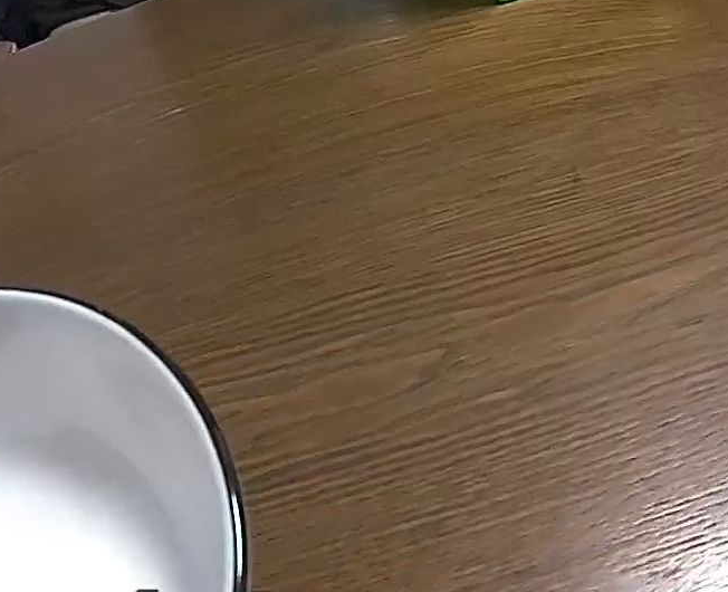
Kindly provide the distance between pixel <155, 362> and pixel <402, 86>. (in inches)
12.4 inches
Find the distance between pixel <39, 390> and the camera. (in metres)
0.152 metres
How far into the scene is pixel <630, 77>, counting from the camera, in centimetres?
39.9 centimetres
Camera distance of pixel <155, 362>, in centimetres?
13.3 centimetres
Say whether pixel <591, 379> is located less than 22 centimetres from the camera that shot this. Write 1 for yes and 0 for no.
0
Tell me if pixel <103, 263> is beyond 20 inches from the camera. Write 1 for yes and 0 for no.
0
